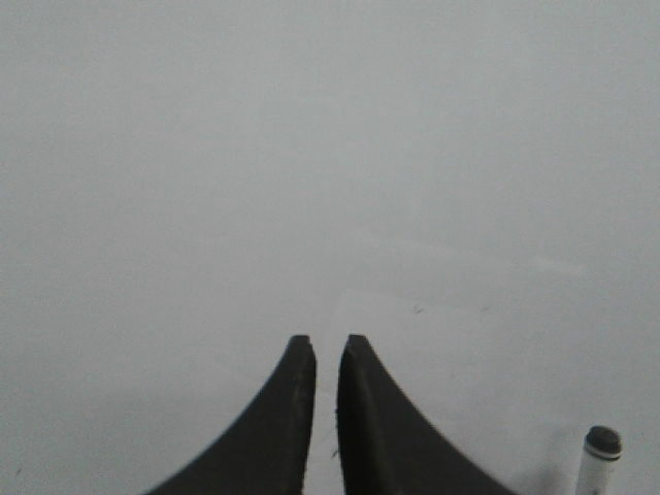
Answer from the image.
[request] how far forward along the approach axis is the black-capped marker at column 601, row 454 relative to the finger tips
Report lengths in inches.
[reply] 3.2 inches
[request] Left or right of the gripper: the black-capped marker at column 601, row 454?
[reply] right
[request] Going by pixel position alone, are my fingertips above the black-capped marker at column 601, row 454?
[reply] yes
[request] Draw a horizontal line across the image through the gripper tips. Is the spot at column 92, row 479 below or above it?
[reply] below
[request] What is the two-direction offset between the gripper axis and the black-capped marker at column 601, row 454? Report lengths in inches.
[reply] right by 4.8 inches / down by 4.1 inches
